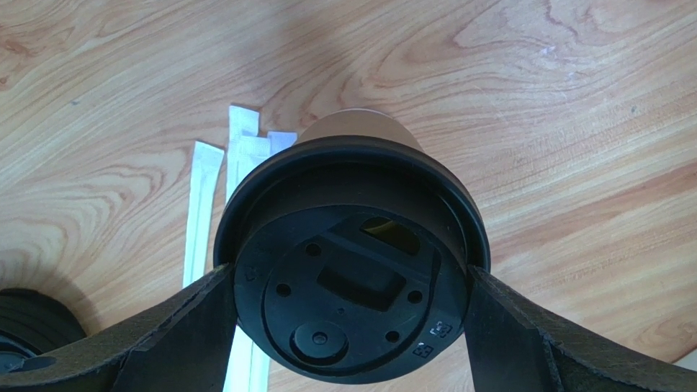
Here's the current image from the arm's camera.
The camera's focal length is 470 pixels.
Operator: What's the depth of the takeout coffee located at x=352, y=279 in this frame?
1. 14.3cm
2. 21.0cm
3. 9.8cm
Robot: 1
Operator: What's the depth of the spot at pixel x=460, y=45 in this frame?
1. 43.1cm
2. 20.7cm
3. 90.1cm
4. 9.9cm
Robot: 2
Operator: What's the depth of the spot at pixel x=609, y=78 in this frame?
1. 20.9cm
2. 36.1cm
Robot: 1
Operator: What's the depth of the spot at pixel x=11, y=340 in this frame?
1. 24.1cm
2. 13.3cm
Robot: 1
